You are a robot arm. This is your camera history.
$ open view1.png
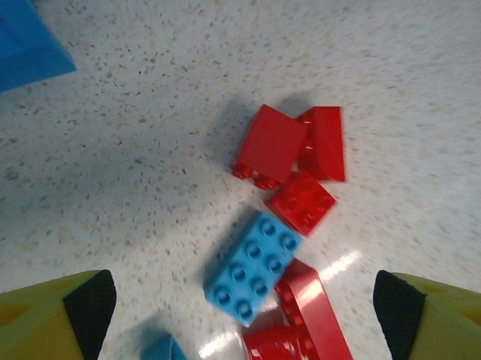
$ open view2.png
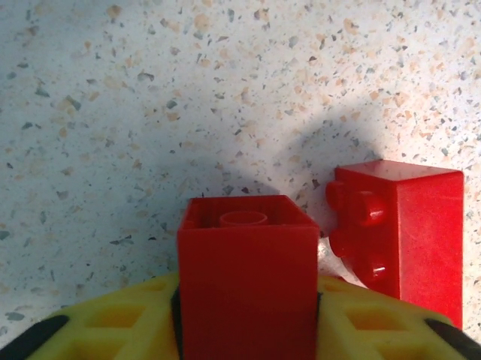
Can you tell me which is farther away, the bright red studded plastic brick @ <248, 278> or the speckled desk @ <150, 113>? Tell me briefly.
The speckled desk is deeper.

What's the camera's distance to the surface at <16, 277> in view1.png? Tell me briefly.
Looks like 0.170 meters.

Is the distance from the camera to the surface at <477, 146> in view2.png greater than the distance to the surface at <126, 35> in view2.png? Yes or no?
Yes

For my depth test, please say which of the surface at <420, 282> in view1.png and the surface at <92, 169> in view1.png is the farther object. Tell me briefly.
The surface at <92, 169> in view1.png is further away.

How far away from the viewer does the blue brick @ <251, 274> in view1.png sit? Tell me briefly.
Somewhere near 0.176 meters.

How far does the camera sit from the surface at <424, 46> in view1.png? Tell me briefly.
0.231 meters from the camera.

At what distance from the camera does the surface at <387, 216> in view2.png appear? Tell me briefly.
The depth is 0.073 meters.

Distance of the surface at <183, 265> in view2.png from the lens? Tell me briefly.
Around 0.064 meters.

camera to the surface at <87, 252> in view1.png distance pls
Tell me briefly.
That's 0.178 meters.

